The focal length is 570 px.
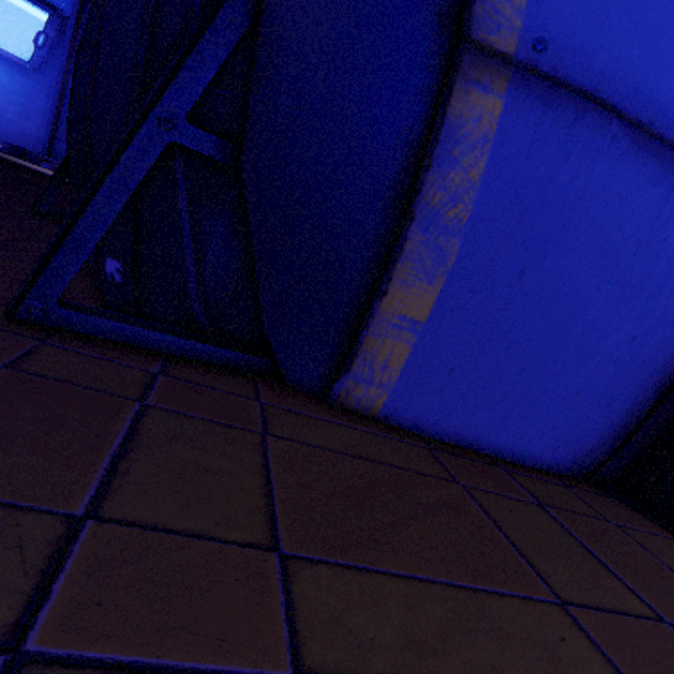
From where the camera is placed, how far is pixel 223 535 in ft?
4.63

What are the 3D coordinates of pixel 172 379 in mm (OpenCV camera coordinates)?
(-690, 205, 2598)

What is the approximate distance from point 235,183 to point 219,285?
1.68ft

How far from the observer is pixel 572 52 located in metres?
2.48

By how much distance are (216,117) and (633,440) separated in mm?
2808

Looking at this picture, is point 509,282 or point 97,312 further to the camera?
point 97,312

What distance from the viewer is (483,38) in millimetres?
2493

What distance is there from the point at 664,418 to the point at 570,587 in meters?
1.82

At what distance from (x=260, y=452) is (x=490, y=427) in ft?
4.87

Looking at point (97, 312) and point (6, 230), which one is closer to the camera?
point (97, 312)

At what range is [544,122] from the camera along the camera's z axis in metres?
2.52

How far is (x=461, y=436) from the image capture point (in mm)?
3079

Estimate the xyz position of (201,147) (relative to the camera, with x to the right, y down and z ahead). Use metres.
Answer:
(-0.57, -0.80, 2.78)

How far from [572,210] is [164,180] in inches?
76.6

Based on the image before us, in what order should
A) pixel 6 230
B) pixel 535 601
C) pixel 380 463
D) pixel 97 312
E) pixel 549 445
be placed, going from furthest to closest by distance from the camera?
pixel 6 230, pixel 549 445, pixel 97 312, pixel 380 463, pixel 535 601

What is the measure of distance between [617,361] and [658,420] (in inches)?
22.8

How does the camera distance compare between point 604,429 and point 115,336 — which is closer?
point 115,336

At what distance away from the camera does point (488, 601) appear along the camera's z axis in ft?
4.79

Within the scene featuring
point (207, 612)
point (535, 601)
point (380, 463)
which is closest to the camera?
point (207, 612)

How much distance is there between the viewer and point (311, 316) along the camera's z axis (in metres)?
2.95

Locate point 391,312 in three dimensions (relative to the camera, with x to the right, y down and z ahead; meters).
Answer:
(0.28, -0.10, 2.81)

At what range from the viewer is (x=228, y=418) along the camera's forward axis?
231 centimetres

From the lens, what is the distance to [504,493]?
251 centimetres
